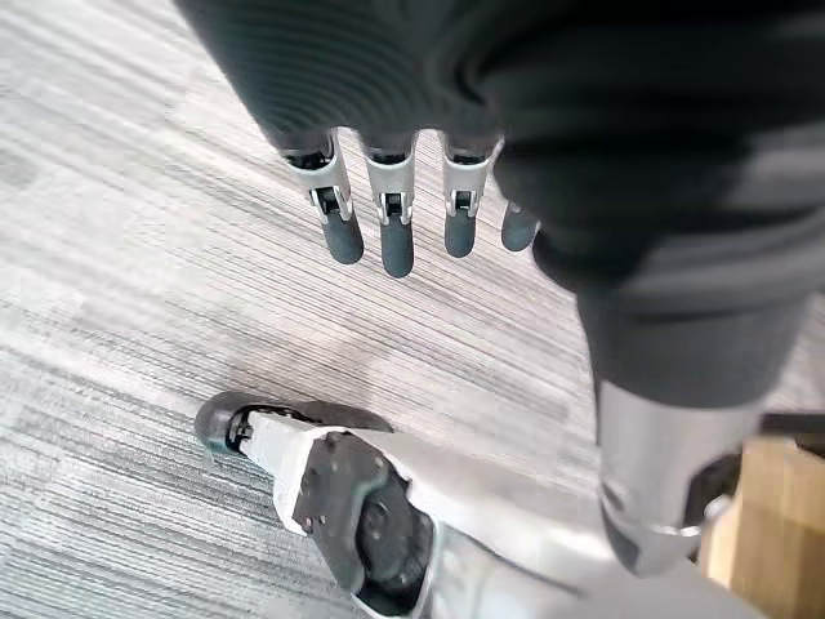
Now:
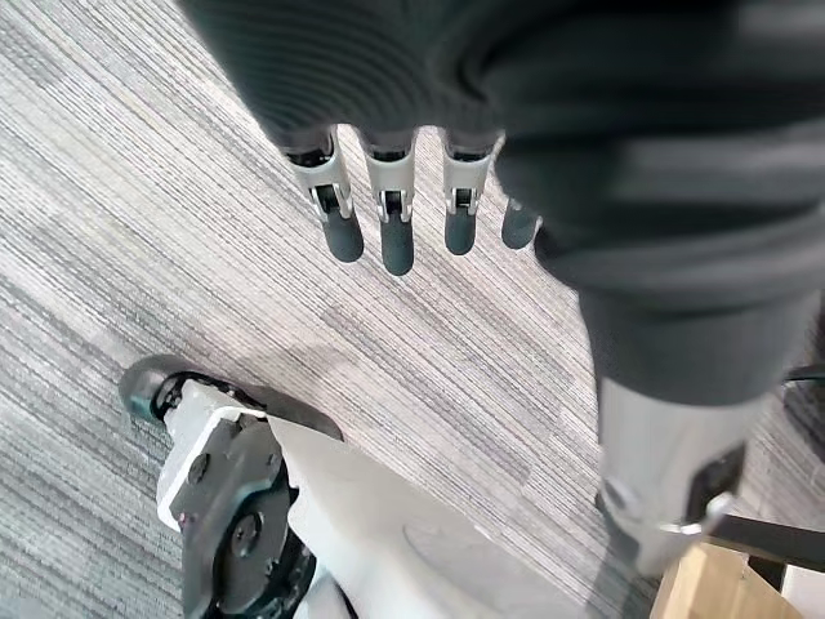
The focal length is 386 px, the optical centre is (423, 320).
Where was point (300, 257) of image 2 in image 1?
[306, 274]
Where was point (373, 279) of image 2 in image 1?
[378, 276]
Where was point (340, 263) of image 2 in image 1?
[344, 268]
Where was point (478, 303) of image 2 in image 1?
[484, 267]
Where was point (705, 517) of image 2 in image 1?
on the gripper
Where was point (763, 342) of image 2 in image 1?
on the gripper
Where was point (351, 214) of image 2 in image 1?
on the gripper
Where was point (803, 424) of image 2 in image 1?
out of view
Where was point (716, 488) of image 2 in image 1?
on the gripper
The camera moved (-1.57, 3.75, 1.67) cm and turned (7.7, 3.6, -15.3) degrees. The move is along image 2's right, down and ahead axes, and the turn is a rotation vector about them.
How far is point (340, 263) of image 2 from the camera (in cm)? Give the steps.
In image 1: (344, 268)
Lens distortion: small
Corrected for the turn = (344, 268) rotated by (-7.7, -3.6, 15.3) degrees = (330, 297)
Disparity in y = 297 - 263 = 34 px
Pixels from centre = 297 - 320 = -23 px
Depth = (focal length × move down - pixels from centre × move ahead) / disparity = (386 × 3.75 - (-23) × 1.67) / 34 = (1447.5 - (-38.41)) / 34 = 1485.91 / 34 = 43.7 cm
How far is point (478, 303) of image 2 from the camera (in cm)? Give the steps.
In image 1: (484, 267)
Lens distortion: small
Corrected for the turn = (484, 267) rotated by (-7.7, -3.6, 15.3) degrees = (464, 333)
Disparity in y = 333 - 303 = 30 px
Pixels from centre = 333 - 320 = 13 px
Depth = (focal length × move down - pixels from centre × move ahead) / disparity = (386 × 3.75 - 13 × 1.67) / 30 = (1447.5 - 21.71) / 30 = 1425.79 / 30 = 47.5 cm
